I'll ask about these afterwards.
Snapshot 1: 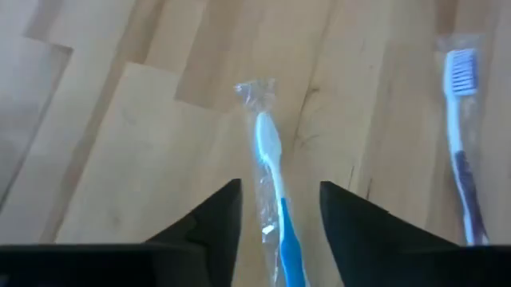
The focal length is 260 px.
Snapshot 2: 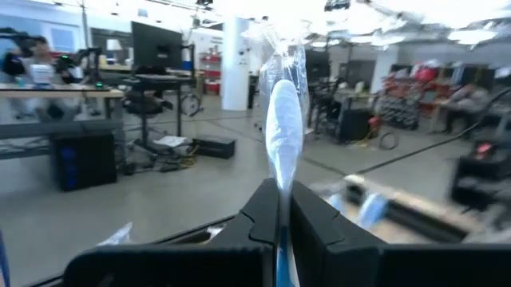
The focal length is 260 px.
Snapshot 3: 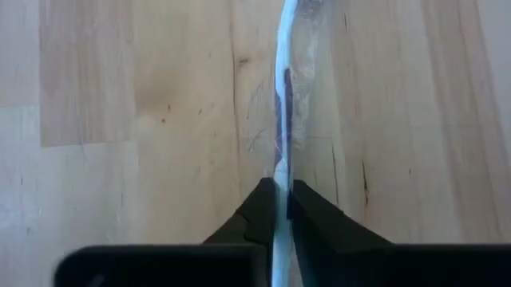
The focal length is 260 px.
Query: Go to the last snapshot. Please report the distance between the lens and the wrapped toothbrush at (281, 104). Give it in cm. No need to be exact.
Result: 10
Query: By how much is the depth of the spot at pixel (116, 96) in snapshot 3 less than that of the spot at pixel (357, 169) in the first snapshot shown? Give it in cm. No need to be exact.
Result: 6
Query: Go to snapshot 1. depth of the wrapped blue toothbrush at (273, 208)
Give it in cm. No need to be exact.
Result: 16
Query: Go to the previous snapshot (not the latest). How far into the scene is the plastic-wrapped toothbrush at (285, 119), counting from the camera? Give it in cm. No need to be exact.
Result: 11
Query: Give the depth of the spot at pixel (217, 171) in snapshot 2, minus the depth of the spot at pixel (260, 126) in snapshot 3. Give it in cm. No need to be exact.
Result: 279
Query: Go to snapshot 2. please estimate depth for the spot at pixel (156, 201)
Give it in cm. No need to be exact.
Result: 218
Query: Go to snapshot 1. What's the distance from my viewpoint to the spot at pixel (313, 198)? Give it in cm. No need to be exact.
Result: 16
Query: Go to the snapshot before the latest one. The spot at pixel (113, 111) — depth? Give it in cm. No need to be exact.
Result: 270
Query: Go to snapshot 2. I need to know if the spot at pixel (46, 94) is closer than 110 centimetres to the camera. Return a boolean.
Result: False
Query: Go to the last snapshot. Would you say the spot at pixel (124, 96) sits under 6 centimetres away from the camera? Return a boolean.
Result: False
